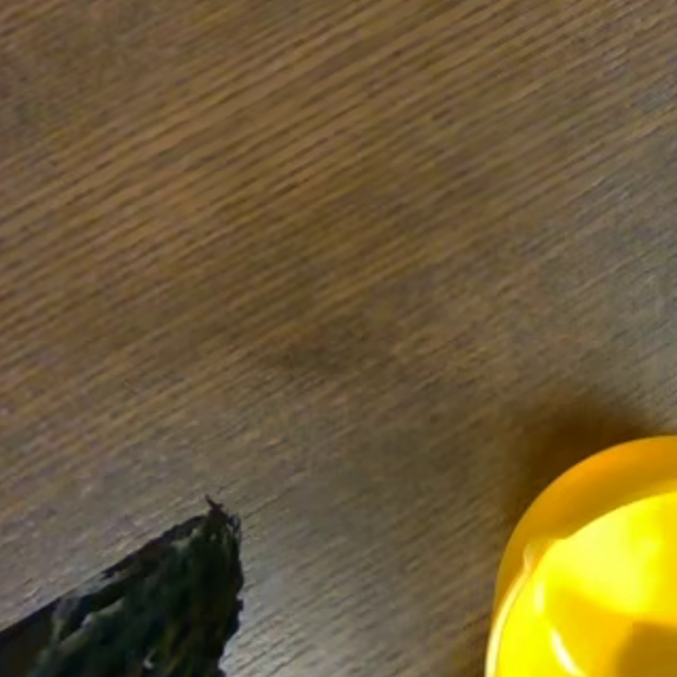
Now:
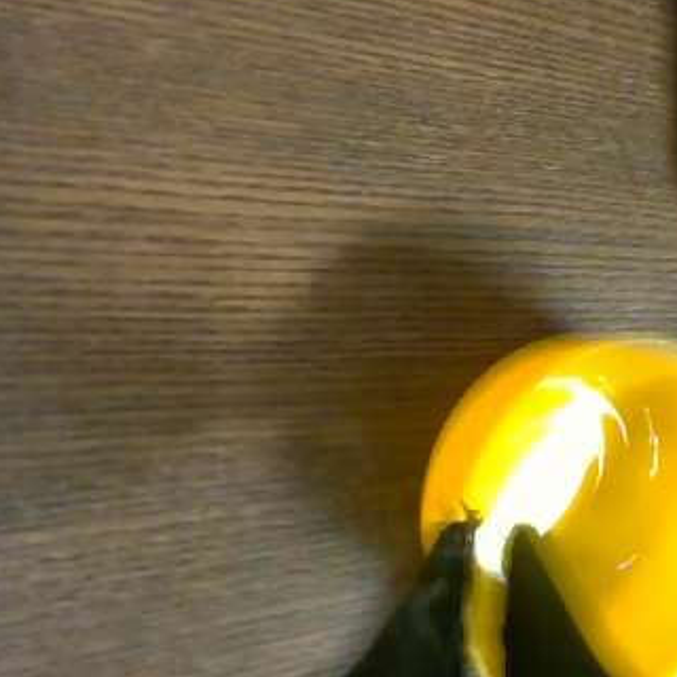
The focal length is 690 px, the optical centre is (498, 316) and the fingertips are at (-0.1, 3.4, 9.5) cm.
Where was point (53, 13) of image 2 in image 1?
[16, 34]
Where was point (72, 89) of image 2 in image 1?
[66, 87]
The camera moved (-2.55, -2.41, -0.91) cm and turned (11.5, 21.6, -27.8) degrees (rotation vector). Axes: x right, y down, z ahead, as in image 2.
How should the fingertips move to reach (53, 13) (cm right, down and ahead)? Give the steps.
Same point in image 1: (16, 34)
Lens distortion: small
Corrected for the turn = (16, 34) rotated by (-11.5, -21.6, 27.8) degrees = (-182, -191)
Parallax in x = -182 − 53 = -235 px
Pixels from centre = -182 − 498 = -680 px
Depth = (focal length × move right − pixels from centre × move ahead) ÷ parallax = (690 × (-2.55) − (-680) × (-0.91)) ÷ (-235) = (-1759.5 − 618.8) ÷ (-235) = -2378.3 ÷ (-235) = 10.1 cm
Right of the camera = (x − centre x) × depth ÷ focal length = (53 − 498) × 10.1 ÷ 690 = -6.5 cm
Down from the camera = (y − centre y) × depth ÷ focal length = (13 − 316) × 10.1 ÷ 690 = -4.4 cm
Offset = (right, down, depth) − fingertips = (-6.5, -4.4, 10.1) − (-0.1, 3.4, 9.5) = (-6.4, -7.8, 0.6) cm
Would the fingertips close on that exact spot? no
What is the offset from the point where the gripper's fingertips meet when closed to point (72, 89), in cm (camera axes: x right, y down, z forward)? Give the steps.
Same point in image 1: (66, 87)
Lens distortion: small
Corrected for the turn = (66, 87) rotated by (-11.5, -21.6, 27.8) degrees = (-158, -104)
Parallax in x = -158 − 72 = -230 px
Pixels from centre = -158 − 498 = -656 px
Depth = (focal length × move right − pixels from centre × move ahead) ÷ parallax = (690 × (-2.55) − (-656) × (-0.91)) ÷ (-230) = (-1759.5 − 596.96) ÷ (-230) = -2356.46 ÷ (-230) = 10.2 cm
Right of the camera = (x − centre x) × depth ÷ focal length = (72 − 498) × 10.2 ÷ 690 = -6.3 cm
Down from the camera = (y − centre y) × depth ÷ focal length = (89 − 316) × 10.2 ÷ 690 = -3.4 cm
Offset = (right, down, depth) − fingertips = (-6.3, -3.4, 10.2) − (-0.1, 3.4, 9.5) = (-6.2, -6.8, 0.7) cm
Would the fingertips close on that exact spot? no
